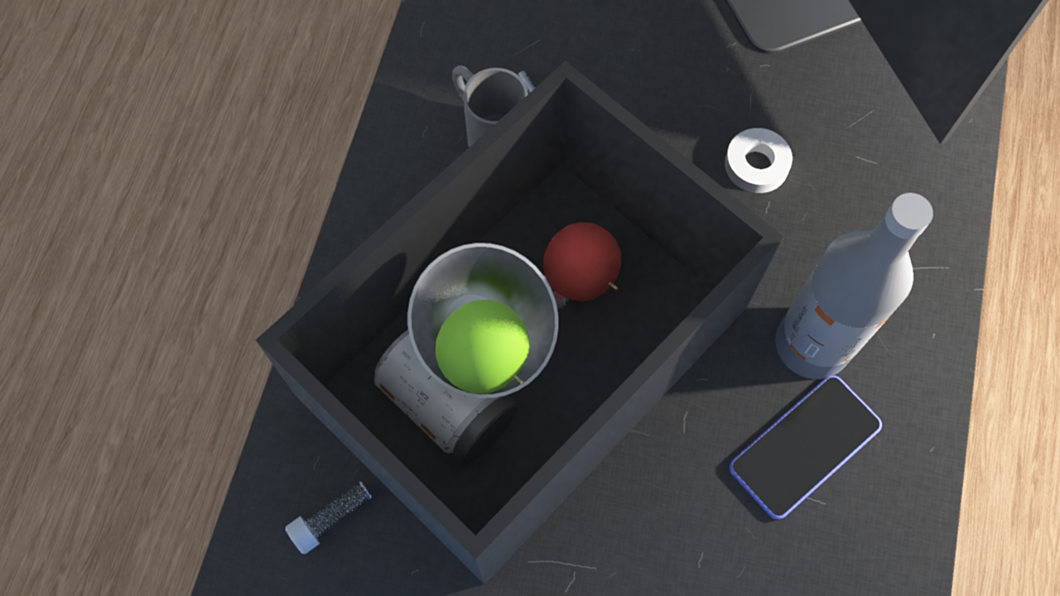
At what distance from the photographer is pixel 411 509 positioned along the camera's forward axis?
0.988 meters

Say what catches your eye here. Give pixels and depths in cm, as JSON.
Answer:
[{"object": "bolt", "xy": [310, 529], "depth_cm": 99.0}, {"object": "phone", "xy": [805, 447], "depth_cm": 103.4}]

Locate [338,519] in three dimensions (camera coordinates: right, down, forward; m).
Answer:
(-0.181, 0.209, 1.018)

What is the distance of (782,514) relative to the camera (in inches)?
39.81

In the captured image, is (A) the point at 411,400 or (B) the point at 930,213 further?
(A) the point at 411,400

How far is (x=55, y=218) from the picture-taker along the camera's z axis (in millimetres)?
1860

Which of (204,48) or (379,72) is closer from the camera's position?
(379,72)

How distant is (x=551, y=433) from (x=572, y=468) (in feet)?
0.448

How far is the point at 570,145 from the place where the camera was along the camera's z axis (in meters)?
1.098

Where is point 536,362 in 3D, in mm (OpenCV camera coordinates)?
(6, 59, 981)

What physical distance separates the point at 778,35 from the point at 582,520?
22.91 inches

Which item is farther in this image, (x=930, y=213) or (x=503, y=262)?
(x=503, y=262)

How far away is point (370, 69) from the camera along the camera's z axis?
6.461 ft

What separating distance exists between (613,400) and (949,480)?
37.5 cm

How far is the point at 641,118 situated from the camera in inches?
46.28

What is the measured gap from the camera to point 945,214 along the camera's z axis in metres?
1.133

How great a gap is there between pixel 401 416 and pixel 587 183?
31.3 cm

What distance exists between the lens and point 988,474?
169.7cm
